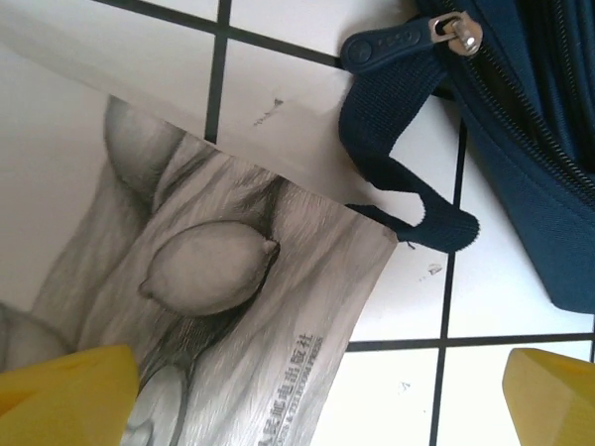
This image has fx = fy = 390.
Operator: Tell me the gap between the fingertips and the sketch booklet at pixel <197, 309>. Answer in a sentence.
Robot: The sketch booklet at pixel <197, 309> lies roughly 0.039 m from the fingertips.
